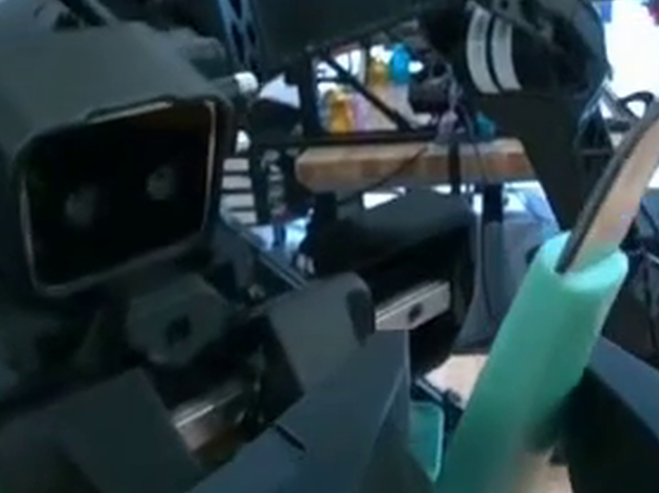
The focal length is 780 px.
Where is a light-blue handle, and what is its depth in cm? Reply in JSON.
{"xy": [551, 330], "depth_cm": 9.1}
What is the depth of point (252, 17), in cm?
27.1
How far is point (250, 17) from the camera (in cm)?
26.9
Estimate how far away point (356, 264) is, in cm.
20.9
